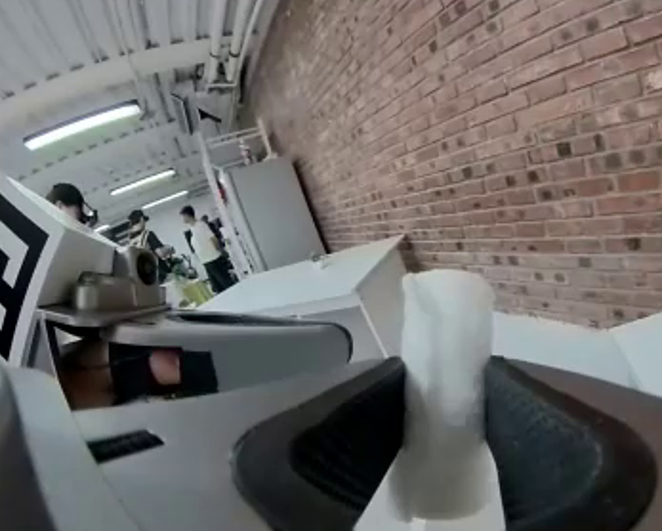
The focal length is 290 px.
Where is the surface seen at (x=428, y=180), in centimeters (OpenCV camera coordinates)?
(38.4, -34.7, 110.2)

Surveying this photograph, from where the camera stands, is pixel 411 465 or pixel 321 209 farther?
pixel 321 209

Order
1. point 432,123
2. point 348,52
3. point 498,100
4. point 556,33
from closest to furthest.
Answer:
point 556,33 < point 498,100 < point 432,123 < point 348,52

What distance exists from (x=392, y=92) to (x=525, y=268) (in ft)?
2.925

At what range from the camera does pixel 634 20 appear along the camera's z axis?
238 millimetres

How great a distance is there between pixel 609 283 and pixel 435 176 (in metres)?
0.745

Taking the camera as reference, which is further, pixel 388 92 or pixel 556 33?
pixel 388 92

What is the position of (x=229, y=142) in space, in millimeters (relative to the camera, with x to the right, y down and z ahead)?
(-969, -1065, 2609)

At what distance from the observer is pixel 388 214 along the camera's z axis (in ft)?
4.923

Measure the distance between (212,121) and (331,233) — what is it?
2.021 m

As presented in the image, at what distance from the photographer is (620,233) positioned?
49.0 cm

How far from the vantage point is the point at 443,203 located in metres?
1.078

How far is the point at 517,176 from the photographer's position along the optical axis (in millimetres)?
714

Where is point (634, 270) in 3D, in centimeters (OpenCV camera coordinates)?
(78.1, 4.9, 49.0)

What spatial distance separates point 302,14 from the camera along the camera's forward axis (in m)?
1.454

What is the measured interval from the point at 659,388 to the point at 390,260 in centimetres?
112.5

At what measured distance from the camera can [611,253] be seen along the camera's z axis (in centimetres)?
53.7

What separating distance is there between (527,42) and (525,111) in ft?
0.640

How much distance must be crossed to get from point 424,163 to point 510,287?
61.0cm

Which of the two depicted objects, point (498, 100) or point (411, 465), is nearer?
point (411, 465)

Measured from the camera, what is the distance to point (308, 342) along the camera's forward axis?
0.138m

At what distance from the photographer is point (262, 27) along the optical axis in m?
2.006

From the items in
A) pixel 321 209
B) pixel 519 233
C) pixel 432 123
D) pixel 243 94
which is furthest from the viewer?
pixel 243 94
